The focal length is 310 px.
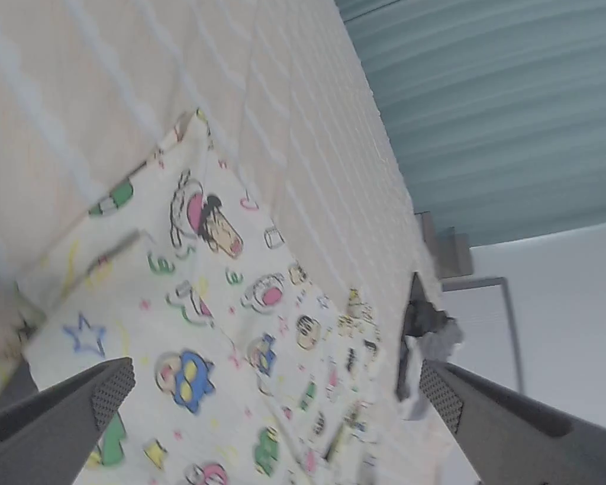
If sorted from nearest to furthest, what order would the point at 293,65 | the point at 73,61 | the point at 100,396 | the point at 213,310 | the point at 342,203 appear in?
the point at 100,396 < the point at 73,61 < the point at 213,310 < the point at 293,65 < the point at 342,203

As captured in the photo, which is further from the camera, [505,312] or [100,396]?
[505,312]

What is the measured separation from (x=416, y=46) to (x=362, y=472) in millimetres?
1479

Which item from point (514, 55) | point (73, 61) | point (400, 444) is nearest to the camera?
point (73, 61)

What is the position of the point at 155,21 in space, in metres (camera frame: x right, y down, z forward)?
(-0.139, -0.211, 0.229)

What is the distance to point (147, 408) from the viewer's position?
0.170m

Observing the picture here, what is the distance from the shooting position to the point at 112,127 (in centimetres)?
19.0

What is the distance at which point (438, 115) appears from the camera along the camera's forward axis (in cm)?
138.2

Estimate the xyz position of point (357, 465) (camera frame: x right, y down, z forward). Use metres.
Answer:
(0.098, 0.380, 0.461)

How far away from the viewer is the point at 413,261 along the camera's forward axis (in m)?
1.216

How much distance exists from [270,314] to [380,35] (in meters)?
1.333

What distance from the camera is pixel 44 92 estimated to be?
0.468 ft

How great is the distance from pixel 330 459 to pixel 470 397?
0.413 meters

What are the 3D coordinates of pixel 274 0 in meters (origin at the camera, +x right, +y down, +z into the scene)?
(-0.045, -0.450, 0.470)

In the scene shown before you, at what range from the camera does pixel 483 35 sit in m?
1.032

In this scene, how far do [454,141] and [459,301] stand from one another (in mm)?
962

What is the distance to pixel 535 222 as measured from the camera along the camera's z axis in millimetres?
1735

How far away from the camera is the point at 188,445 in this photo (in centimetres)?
19.0

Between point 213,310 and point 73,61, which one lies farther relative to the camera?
point 213,310

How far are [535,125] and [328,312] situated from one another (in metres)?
1.547

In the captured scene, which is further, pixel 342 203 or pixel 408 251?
pixel 408 251

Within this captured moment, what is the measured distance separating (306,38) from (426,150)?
3.863ft

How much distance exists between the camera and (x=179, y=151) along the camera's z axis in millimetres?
237
